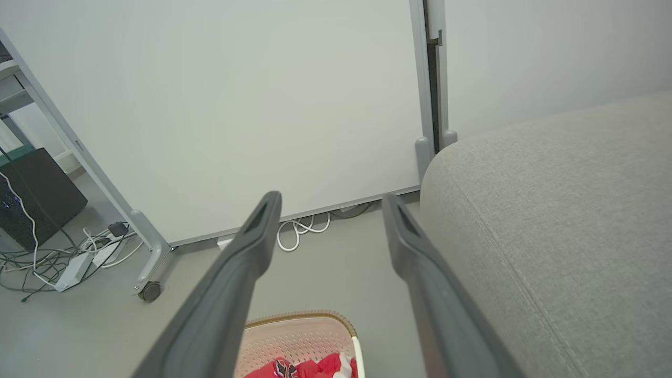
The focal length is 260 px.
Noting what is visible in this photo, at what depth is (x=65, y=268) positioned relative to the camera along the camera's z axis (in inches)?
43.50

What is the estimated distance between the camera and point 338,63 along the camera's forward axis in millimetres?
630

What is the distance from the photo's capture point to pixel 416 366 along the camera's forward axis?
484mm

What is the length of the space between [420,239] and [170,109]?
0.786 metres

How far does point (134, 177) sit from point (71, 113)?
23.1 cm

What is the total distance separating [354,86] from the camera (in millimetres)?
660

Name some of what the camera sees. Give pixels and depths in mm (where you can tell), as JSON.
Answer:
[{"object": "power strip", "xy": [74, 265], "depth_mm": 1068}, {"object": "clothing", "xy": [310, 367]}]

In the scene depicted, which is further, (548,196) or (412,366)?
(412,366)

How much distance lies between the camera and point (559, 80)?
65.7 centimetres

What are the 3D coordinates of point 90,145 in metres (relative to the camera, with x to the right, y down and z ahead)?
(-0.713, -0.120, 0.721)

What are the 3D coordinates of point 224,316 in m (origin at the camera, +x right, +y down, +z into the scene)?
(-0.027, 0.032, 0.062)

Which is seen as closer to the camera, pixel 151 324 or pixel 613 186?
pixel 613 186

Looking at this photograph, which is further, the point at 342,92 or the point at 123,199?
the point at 123,199

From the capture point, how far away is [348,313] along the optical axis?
0.611 metres

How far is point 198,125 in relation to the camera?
0.701 m

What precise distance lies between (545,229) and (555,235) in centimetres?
1.1

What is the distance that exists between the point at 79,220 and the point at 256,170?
158.7cm

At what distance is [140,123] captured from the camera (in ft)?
2.268
